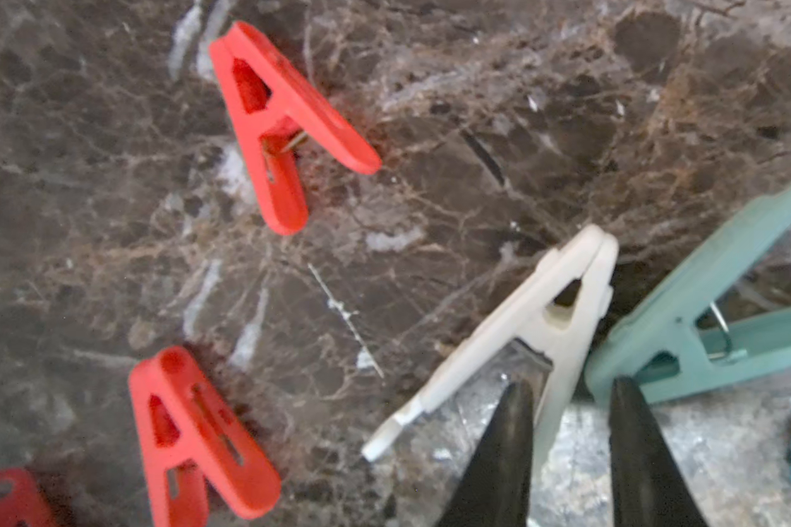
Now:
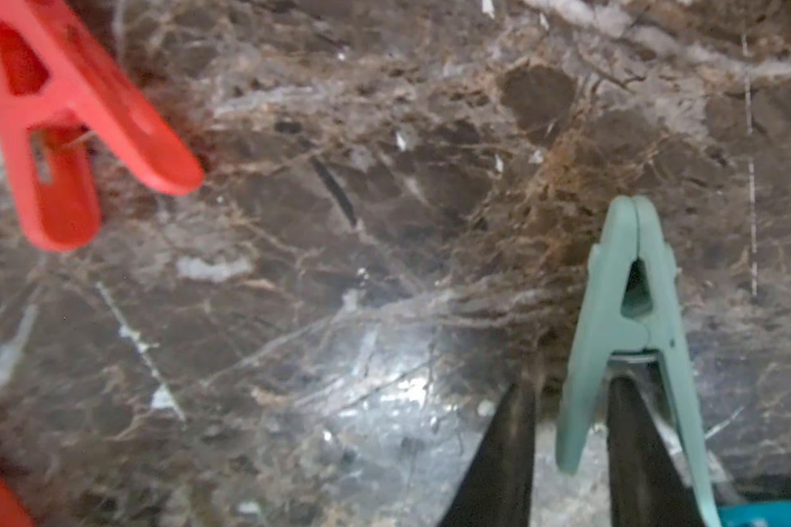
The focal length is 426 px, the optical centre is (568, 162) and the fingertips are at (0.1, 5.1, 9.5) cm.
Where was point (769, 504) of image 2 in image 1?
out of view
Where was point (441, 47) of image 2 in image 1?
[557, 14]
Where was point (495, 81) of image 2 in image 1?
[607, 34]
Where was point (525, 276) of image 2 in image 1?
[659, 209]
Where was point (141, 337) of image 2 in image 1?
[345, 307]
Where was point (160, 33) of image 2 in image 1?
[336, 51]
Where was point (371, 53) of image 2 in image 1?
[499, 33]
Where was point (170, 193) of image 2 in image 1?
[362, 175]
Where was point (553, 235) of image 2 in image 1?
[679, 166]
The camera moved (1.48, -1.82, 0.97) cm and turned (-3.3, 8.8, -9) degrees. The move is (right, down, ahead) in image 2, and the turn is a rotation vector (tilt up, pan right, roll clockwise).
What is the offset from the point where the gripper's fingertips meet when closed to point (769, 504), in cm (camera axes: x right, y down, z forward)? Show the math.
In image 1: out of view, so can't triangulate
Depth by eye ≈ 11.0 cm
Right of the camera ≈ 5.2 cm
Down from the camera ≈ 8.3 cm
From the fingertips = (right, down, depth) − fingertips = (5.2, 8.3, 11.0) − (0.1, 5.1, 9.5) = (5.1, 3.2, 1.5) cm
Between the fingers? no
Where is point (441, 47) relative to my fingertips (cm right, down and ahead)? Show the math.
In image 1: (557, 14)
Lens distortion: small
Corrected for the turn = (557, 14) rotated by (3.3, -8.8, 9) degrees = (516, -21)
Shift in x = 516 − 441 = 75 px
Pixels from centre = 516 − 568 = -52 px
Depth = (focal length × move right − pixels from centre × move ahead) / shift = (426 × 1.48 − (-52) × 0.97) / 75 = (630.48 − (-50.44)) / 75 = 680.92 / 75 = 9.1 cm
Right of the camera = (x − centre x) × depth / focal length = (441 − 568) × 9.1 / 426 = -2.7 cm
Down from the camera = (y − centre y) × depth / focal length = (47 − 162) × 9.1 / 426 = -2.5 cm
From the fingertips = (right, down, depth) − fingertips = (-2.7, -2.5, 9.1) − (0.1, 5.1, 9.5) = (-2.8, -7.6, -0.4) cm
Between the fingers? no
